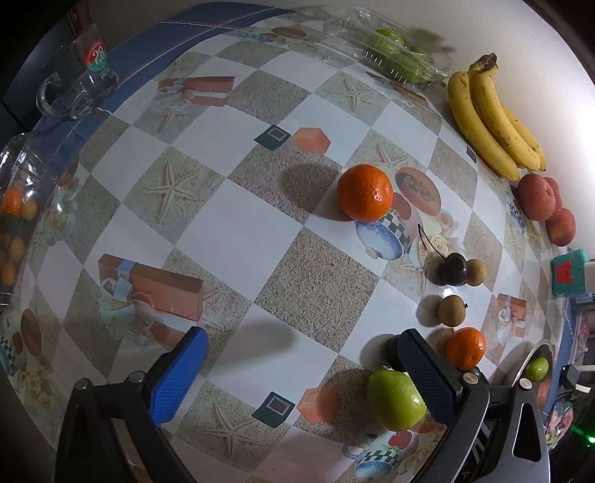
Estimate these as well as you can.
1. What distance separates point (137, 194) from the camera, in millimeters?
139 mm.
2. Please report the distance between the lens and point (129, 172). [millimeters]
141 mm.
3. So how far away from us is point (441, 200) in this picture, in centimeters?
18 cm.
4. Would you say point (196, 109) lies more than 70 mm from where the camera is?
Yes.
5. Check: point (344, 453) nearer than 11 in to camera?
Yes.
